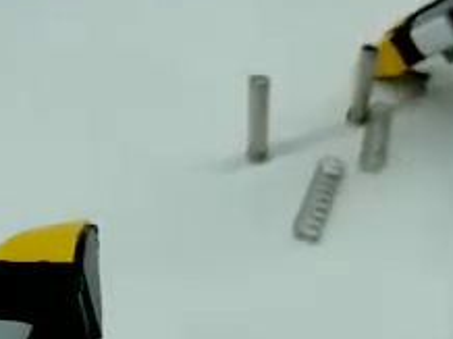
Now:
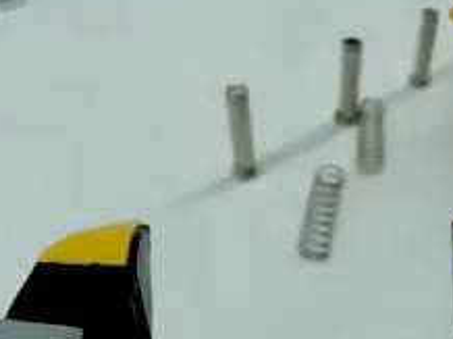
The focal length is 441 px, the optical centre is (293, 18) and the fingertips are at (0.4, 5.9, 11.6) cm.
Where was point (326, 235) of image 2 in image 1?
[320, 220]
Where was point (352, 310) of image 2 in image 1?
[336, 292]
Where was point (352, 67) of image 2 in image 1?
[367, 72]
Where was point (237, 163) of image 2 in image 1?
[252, 146]
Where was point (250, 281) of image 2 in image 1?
[248, 254]
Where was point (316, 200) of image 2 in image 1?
[316, 188]
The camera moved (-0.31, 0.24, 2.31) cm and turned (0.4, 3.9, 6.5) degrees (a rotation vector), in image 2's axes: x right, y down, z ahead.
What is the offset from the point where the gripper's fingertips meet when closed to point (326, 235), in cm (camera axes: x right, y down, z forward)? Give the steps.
Match in image 1: (320, 220)
Lens distortion: too large to triangulate
Depth ≈ 19.7 cm
Right of the camera ≈ 1.6 cm
Down from the camera ≈ 10.6 cm
From the fingertips = (right, down, depth) - fingertips = (1.6, 10.6, 19.7) - (0.4, 5.9, 11.6) = (1.2, 4.7, 8.1) cm
Between the fingers? no
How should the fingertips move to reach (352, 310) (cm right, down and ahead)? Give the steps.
Match in image 1: (336, 292)
Lens distortion: too large to triangulate
Depth ≈ 16.2 cm
Right of the camera ≈ 2.6 cm
Down from the camera ≈ 12.8 cm
From the fingertips = (right, down, depth) - fingertips = (2.6, 12.8, 16.2) - (0.4, 5.9, 11.6) = (2.2, 6.9, 4.6) cm
Between the fingers? no
